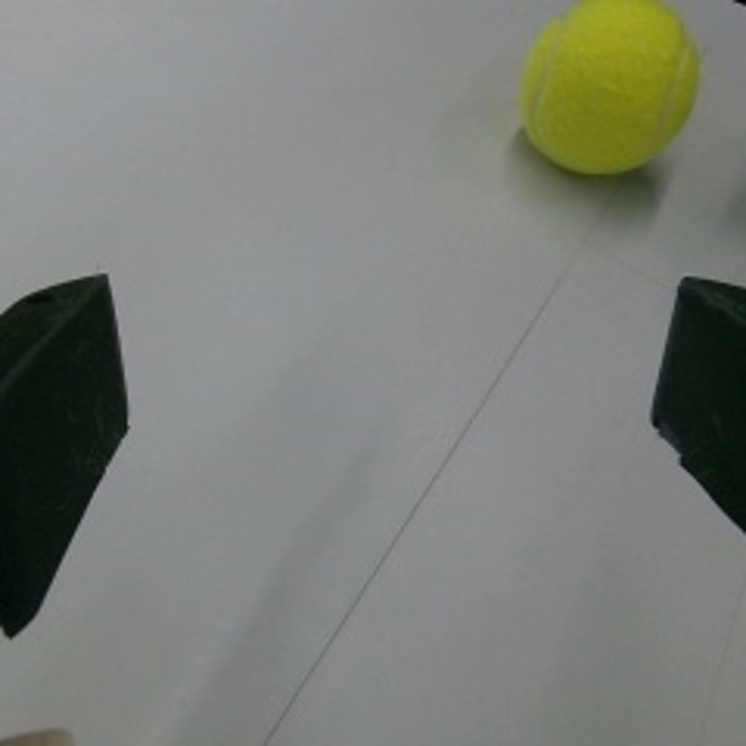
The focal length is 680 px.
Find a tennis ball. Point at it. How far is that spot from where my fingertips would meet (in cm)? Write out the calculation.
Where the fingertips would meet: pixel (377, 344), depth ≈ 10.8 cm
Tennis ball: pixel (610, 73), depth ≈ 24.2 cm
Ahead = object depth − fingertip depth = 24.2 − 10.8 = 13.4 cm
Right of the fingertips ≈ 9.0 cm
Down from the fingertips ≈ -10.4 cm
Straight-line distance = √(ahead² + right² + down²) = √(13.4² + 9.0² + (-10.4)²) = 19.2 cm
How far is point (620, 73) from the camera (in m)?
0.241
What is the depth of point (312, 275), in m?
0.241
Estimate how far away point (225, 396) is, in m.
0.210
